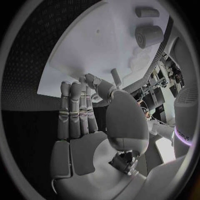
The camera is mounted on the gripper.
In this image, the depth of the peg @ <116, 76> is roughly 13.1 cm.
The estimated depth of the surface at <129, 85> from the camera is 38.4 cm.
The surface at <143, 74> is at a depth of 25.8 cm.
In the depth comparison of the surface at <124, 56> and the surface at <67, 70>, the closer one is the surface at <67, 70>.
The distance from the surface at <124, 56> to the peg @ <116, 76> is 5.1 cm.
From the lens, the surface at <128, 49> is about 10.3 cm away.
